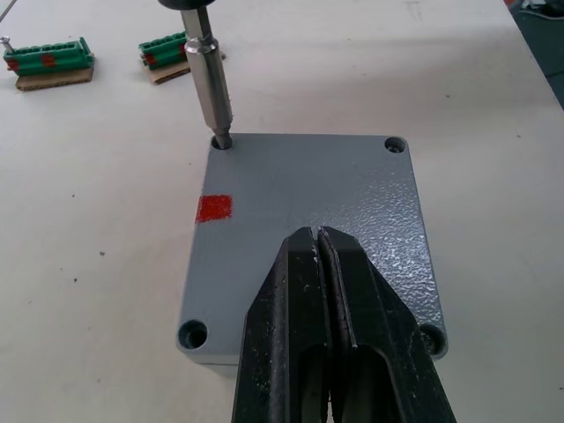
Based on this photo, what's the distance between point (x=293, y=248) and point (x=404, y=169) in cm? 5.3 cm
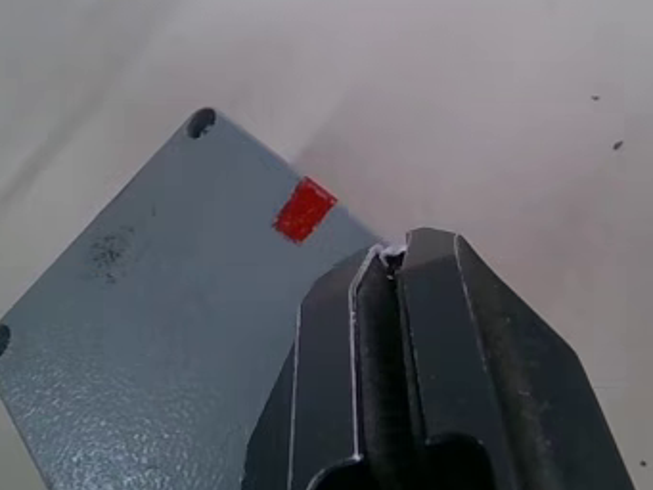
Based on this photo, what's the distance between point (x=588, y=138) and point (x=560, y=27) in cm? 3.4 cm
